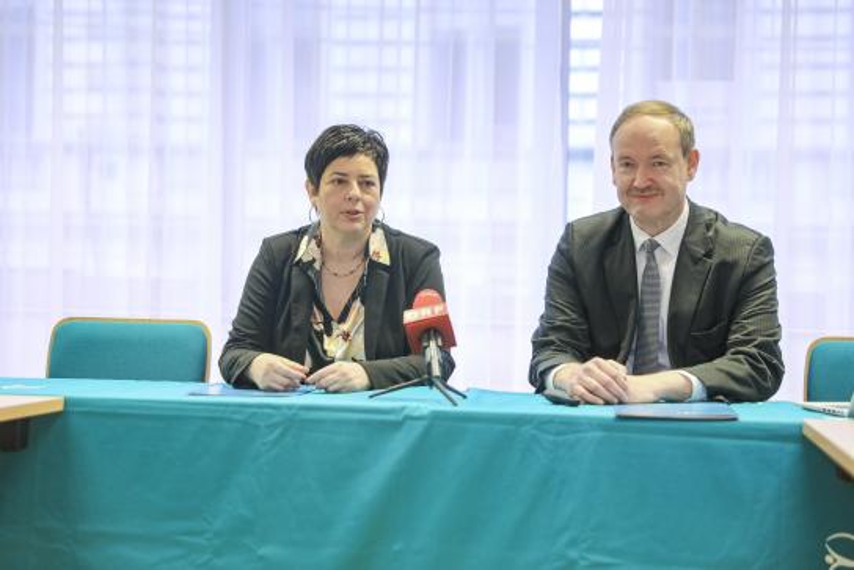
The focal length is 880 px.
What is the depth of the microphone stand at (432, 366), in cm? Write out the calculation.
Opposite edges: (369, 396), (466, 396)
Actual size across the line of sight ≈ 17.8 cm
Size in pixels = 466 - 369 = 97 px
Distance = focal length × actual size / size in pixels = 880 × 17.8 / 97 = 161.5 cm
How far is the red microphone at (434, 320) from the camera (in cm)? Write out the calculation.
Opposite edges: (427, 288), (444, 349)
Actual size across the line of sight ≈ 11.6 cm
Size in pixels = √((444 - 427)² + (349 - 288)²) = 63 px
Distance = focal length × actual size / size in pixels = 880 × 11.6 / 63 = 162.0 cm
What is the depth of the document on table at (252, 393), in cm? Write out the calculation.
Opposite edges: (193, 389), (316, 391)
Actual size across the line of sight ≈ 23.6 cm
Size in pixels = √((316 - 193)² + (391 - 389)²) = 123 px
Distance = focal length × actual size / size in pixels = 880 × 23.6 / 123 = 168.8 cm
